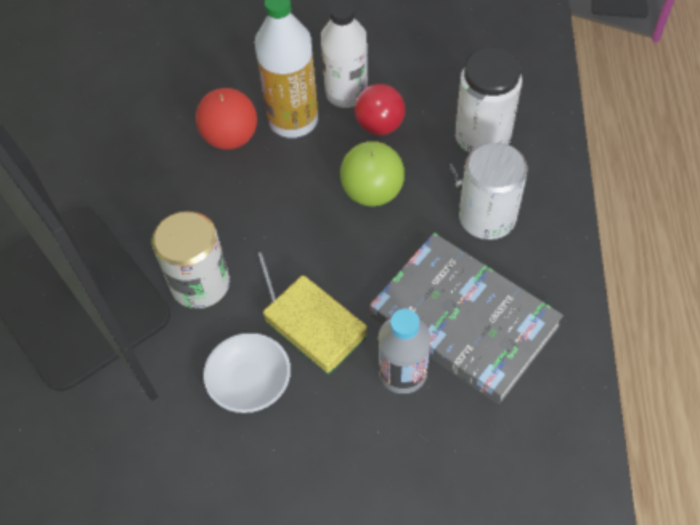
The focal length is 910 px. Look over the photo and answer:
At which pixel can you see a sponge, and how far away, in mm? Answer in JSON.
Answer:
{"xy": [315, 325], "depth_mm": 1078}

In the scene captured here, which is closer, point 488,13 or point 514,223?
point 514,223

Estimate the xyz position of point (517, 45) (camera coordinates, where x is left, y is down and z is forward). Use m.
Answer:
(-0.244, -0.314, 1.335)

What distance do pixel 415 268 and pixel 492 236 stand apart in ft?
0.381

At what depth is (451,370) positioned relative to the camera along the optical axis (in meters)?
1.066

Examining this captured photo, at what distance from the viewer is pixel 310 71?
1.182 metres

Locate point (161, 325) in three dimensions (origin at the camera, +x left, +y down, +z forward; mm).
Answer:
(228, 76, 1107)

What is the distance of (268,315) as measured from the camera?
3.567ft

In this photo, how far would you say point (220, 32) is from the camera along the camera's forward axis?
1.366 metres

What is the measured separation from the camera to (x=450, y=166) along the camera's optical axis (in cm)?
121.7

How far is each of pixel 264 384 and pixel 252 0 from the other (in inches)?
24.88

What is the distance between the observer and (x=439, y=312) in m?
1.083

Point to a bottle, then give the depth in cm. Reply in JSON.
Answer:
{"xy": [403, 352], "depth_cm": 97.8}

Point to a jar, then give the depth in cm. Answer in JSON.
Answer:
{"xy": [487, 98], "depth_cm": 113.4}

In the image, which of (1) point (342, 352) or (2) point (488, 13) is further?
(2) point (488, 13)

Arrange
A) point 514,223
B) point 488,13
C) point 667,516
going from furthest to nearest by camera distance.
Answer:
point 667,516, point 488,13, point 514,223

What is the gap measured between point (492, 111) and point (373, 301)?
281mm

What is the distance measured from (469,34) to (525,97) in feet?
0.459

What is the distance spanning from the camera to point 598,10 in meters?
2.435

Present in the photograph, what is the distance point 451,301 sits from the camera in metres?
1.090
